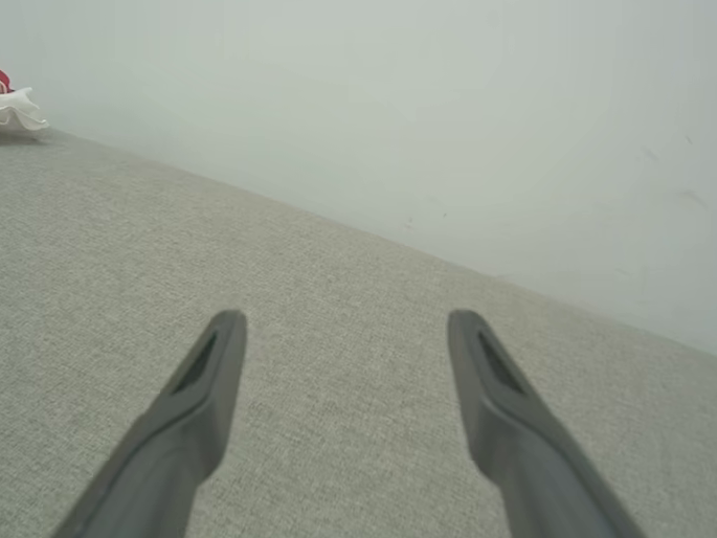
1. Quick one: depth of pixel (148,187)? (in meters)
0.434
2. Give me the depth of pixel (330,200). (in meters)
0.656
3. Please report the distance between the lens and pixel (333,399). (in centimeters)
25.3
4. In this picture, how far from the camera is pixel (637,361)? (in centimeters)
34.9
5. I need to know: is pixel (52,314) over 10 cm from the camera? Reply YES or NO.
YES
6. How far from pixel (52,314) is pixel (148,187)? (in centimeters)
19.3
